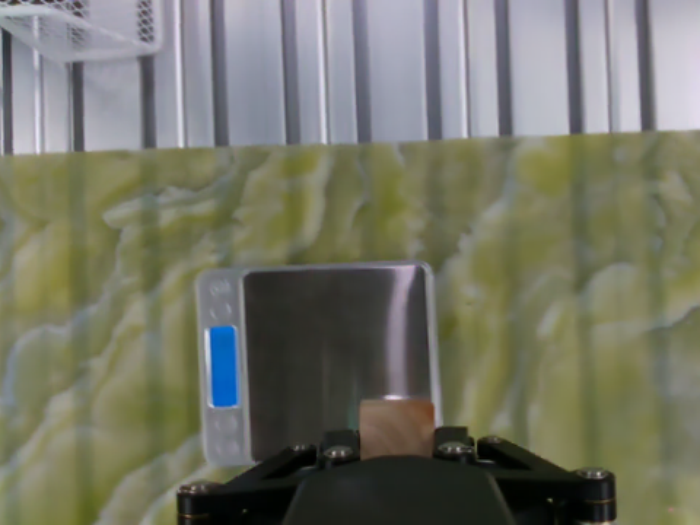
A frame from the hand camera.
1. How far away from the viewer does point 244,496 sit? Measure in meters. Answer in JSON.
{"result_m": 0.133}
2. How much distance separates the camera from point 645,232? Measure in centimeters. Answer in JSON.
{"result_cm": 35.9}
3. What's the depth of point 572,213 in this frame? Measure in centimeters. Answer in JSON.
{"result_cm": 36.2}
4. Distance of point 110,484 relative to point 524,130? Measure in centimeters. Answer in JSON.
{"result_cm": 30.3}
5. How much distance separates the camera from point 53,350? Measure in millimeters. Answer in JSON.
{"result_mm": 379}
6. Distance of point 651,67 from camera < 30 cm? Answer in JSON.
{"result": false}
